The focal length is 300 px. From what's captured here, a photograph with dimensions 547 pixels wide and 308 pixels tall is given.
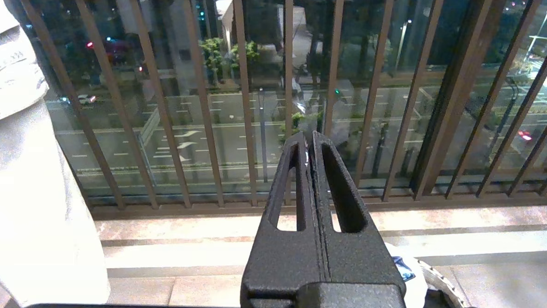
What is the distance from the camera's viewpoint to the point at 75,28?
2.478 feet

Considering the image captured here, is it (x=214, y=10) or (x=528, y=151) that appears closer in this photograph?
(x=214, y=10)

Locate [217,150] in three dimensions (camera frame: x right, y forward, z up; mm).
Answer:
(-188, 1011, 11)

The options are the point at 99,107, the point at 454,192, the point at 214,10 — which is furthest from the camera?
the point at 454,192

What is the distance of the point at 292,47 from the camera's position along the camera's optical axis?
0.796m

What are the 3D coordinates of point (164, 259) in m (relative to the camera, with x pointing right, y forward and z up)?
(-0.428, 1.197, -0.411)

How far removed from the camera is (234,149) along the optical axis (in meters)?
1.008

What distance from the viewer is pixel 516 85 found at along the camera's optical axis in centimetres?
88.7

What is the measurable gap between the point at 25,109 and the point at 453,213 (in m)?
1.294

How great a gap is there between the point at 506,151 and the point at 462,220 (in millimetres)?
295

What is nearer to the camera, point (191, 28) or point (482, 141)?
point (191, 28)

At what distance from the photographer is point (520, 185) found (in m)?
1.115

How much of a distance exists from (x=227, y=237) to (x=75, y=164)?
0.571 metres

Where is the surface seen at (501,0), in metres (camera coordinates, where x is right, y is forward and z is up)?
(0.564, 0.738, 0.379)

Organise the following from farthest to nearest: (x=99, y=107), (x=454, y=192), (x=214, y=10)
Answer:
(x=454, y=192)
(x=99, y=107)
(x=214, y=10)

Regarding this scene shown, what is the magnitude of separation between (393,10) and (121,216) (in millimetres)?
1109

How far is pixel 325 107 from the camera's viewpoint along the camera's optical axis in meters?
0.915

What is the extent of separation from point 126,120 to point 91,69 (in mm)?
163

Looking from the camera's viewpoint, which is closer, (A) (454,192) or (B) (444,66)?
(B) (444,66)

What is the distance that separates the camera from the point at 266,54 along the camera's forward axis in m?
0.805

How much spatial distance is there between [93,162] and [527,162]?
1509mm

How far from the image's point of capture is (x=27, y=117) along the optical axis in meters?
0.485

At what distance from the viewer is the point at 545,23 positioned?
78.0cm
